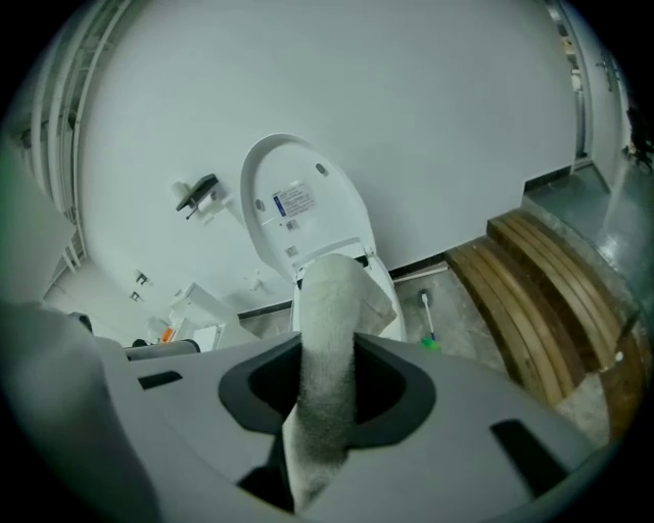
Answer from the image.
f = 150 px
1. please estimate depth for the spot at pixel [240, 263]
97.0 centimeters.
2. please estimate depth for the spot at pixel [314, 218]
55.6 centimeters.
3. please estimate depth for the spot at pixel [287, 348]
7.5 centimeters.
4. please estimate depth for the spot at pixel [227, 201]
69.7 centimeters.
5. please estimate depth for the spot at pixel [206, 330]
84.8 centimeters.
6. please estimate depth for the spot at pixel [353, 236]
57.5 centimeters.
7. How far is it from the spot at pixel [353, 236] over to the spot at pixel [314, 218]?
16.1 centimeters.
